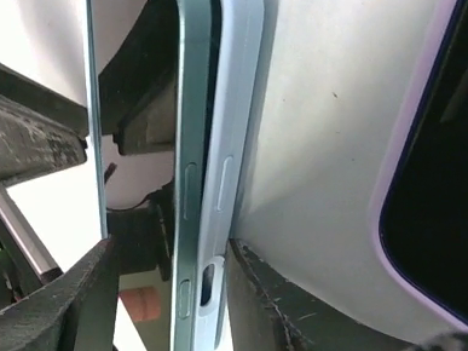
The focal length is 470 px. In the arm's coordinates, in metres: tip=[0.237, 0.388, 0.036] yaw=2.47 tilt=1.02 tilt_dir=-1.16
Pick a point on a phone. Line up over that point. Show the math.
Phone: pixel (148, 57)
Going straight down, the gripper lands at: (172, 246)
Offset right in the picture ≈ -0.005 m
Offset up in the picture ≈ 0.058 m
Picture right, in the arm's axes = (cos(yaw), sin(yaw)) = (cos(2.47), sin(2.47)) = (-0.783, 0.622)
Picture up, in the arm's axes = (-sin(yaw), cos(yaw)) = (-0.622, -0.783)
Move = offset right × picture right + offset up × picture up = -0.005 × (-0.783, 0.622) + 0.058 × (-0.622, -0.783) = (-0.032, -0.049) m
New position = tip + move = (0.237, 0.388) + (-0.032, -0.049) = (0.205, 0.339) m
Distance to move = √((-0.032)² + (-0.049)²) = 0.059 m
Already lined up (within 0.02 m)? 0.059 ≥ 0.02, so no
